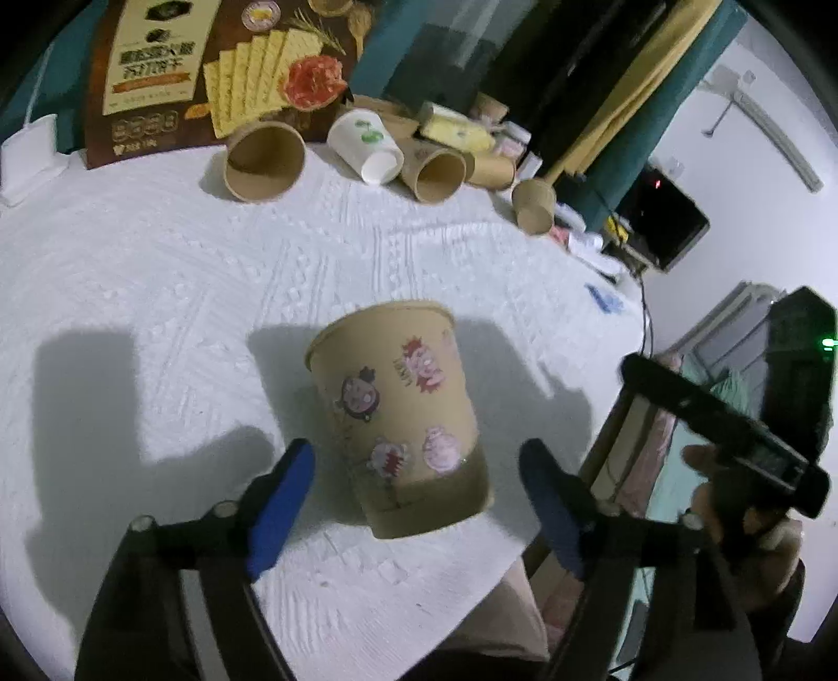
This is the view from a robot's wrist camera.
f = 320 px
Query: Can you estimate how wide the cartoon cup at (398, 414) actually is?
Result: About 5.6 cm
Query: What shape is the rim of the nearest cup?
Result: Round
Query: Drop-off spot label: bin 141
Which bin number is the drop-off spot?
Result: Bin 141
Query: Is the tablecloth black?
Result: No, the tablecloth is white.
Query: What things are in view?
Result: Paper cups, a cracker box, a white tablecloth, curtains, a gripper
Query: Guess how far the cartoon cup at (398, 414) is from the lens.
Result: About 10.9 cm
